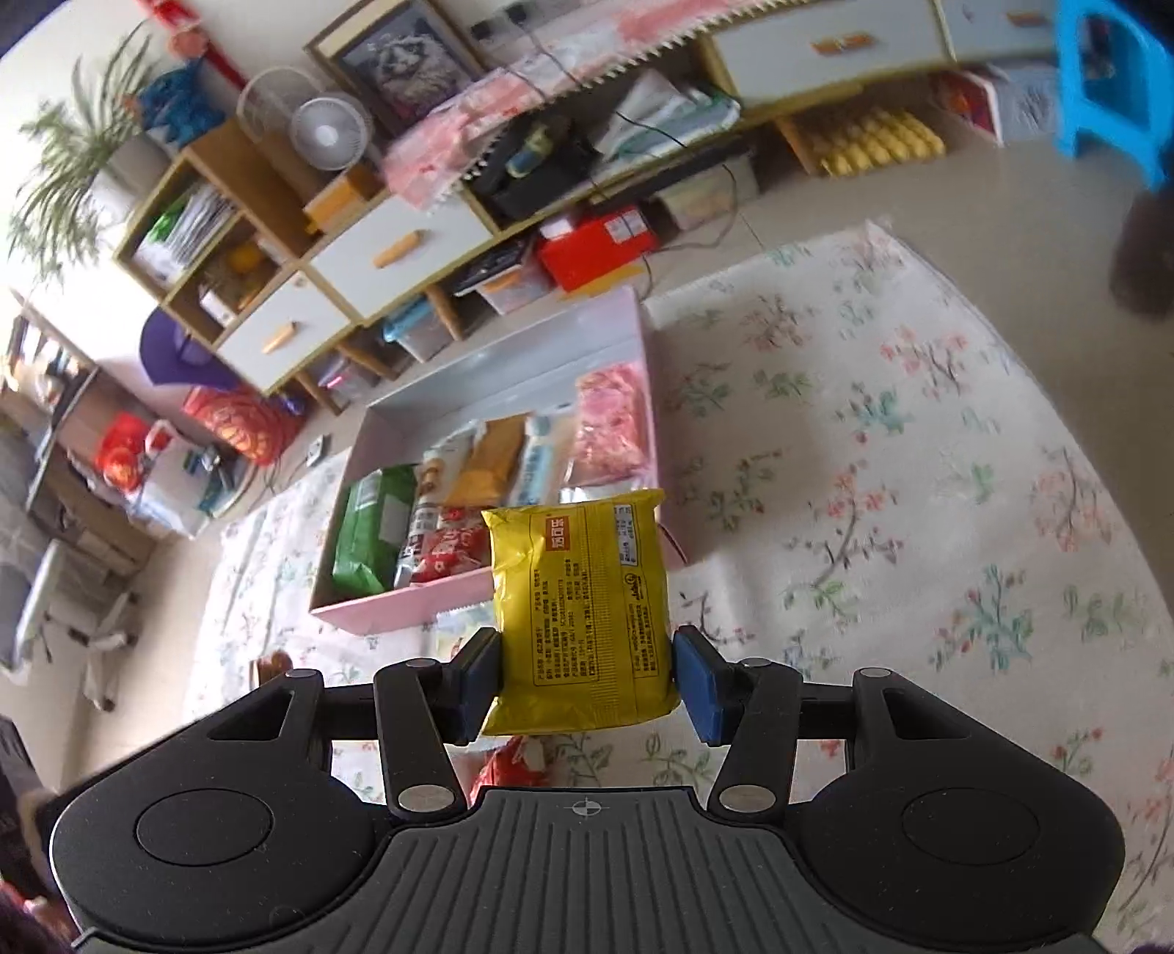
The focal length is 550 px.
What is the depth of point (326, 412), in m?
1.405
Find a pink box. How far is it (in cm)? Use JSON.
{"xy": [527, 369], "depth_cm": 40.7}
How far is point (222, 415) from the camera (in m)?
1.314
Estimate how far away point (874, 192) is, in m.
0.811
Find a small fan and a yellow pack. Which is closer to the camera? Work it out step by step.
Small fan: pixel (332, 127), depth ~ 82.8 cm
Yellow pack: pixel (580, 588), depth ~ 12.9 cm
Depths: 12.9 < 82.8
Closer: yellow pack
